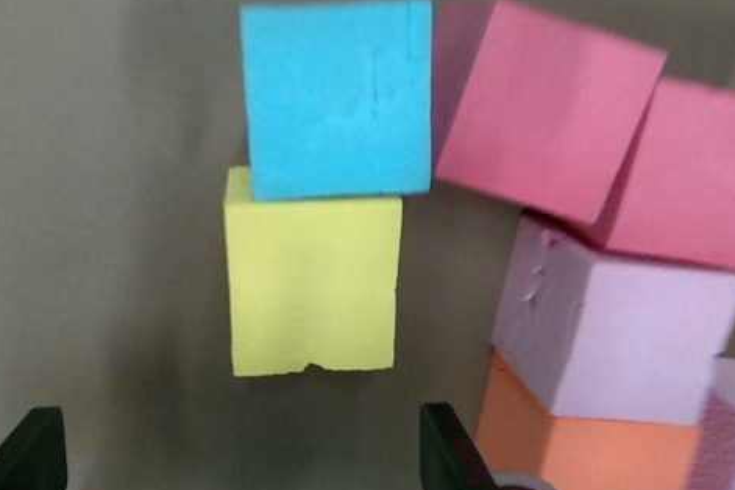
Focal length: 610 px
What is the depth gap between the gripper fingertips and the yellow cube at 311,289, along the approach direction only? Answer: about 32 millimeters
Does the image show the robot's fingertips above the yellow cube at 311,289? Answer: no
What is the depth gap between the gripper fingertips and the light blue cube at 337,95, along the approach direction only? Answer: about 17 millimeters
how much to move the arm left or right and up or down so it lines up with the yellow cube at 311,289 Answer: right 20 millimeters, up 25 millimeters
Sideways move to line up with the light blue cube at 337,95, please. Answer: right 26 millimeters
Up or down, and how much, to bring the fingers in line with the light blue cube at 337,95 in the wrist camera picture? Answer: up 85 millimeters
